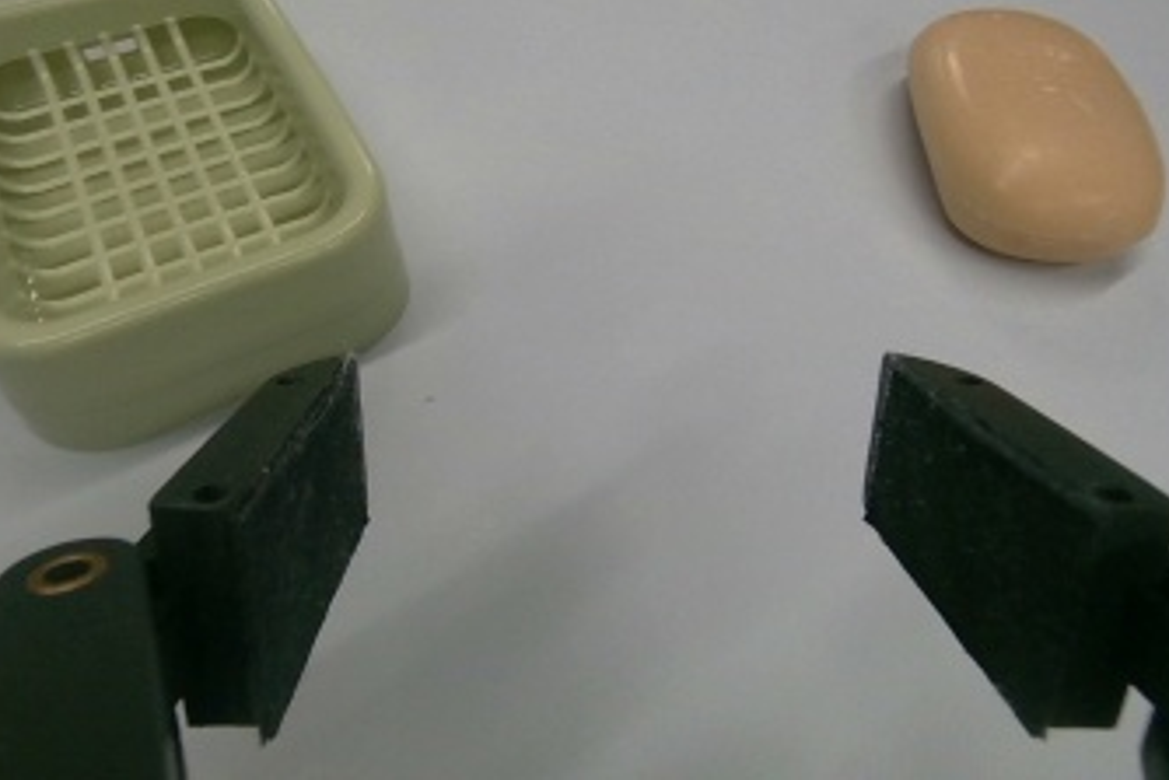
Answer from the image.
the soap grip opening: 2 inches
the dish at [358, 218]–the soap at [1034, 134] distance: 6 inches
